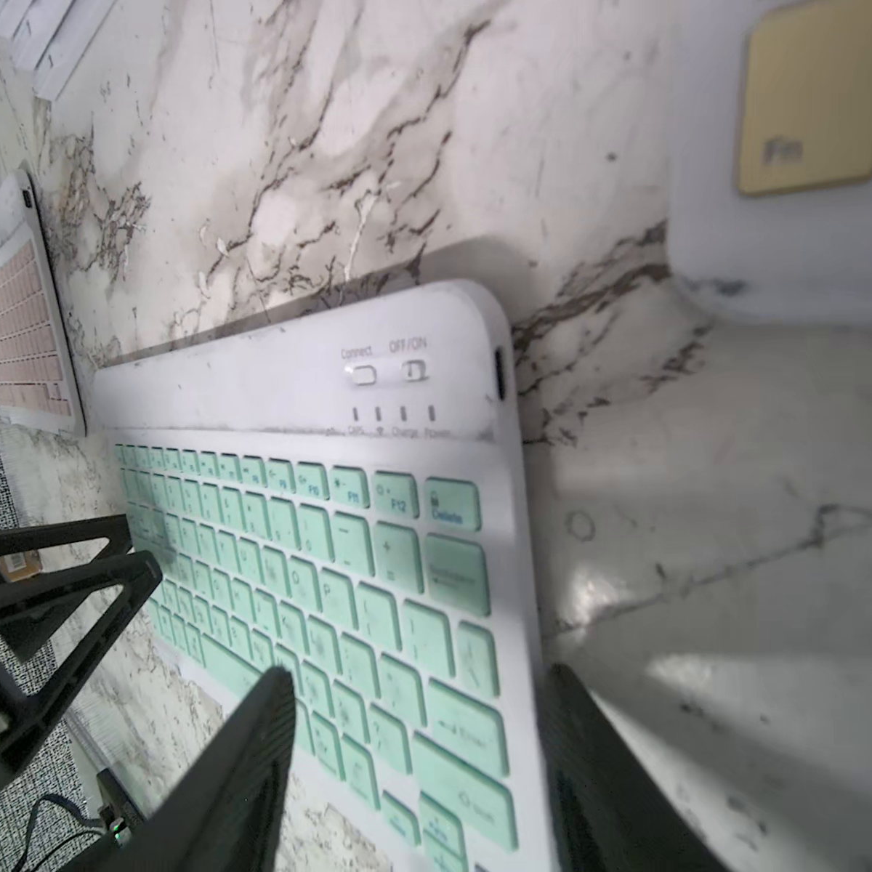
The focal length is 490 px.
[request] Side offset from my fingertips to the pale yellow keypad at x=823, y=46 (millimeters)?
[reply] Around 48 mm right.
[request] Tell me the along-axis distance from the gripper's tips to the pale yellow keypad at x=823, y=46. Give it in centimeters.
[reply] That'd be 0.9 cm.
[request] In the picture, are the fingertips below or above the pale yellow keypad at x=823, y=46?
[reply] The fingertips appear below the pale yellow keypad at x=823, y=46 in the picture.
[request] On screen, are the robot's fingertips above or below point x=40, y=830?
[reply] The robot's fingertips appear above point x=40, y=830 in the picture.
